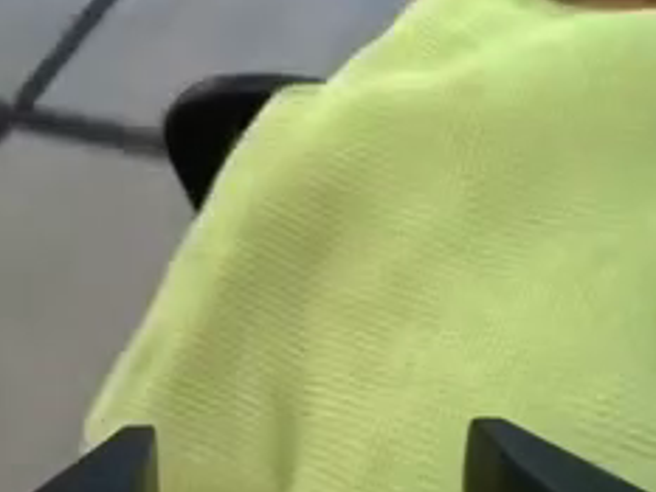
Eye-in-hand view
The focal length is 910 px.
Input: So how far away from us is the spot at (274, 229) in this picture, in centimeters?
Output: Approximately 19.3 cm.
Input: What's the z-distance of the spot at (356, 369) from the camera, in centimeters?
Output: Looks like 18.0 cm.
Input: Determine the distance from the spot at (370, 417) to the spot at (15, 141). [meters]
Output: Roughly 1.815 m.
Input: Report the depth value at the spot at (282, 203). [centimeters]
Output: The depth is 19.4 cm.
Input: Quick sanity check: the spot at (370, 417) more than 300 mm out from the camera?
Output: Nope
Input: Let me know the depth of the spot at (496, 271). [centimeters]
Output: Roughly 17.7 cm from the viewpoint.
